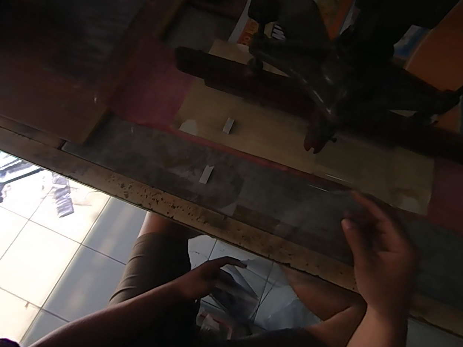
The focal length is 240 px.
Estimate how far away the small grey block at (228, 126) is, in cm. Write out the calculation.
Edges: (232, 118), (225, 133)
Physical size ≈ 2.9 cm
Size in pixels = √((232 − 225)² + (133 − 118)²) = 17 px
Depth = focal length × physical size ÷ size in pixels = 240 × 2.9 ÷ 17 = 40.9 cm
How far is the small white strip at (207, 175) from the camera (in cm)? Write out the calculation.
Edges: (210, 166), (202, 183)
Physical size ≈ 3.2 cm
Size in pixels = √((210 − 202)² + (183 − 166)²) = 19 px
Depth = focal length × physical size ÷ size in pixels = 240 × 3.2 ÷ 19 = 40.4 cm
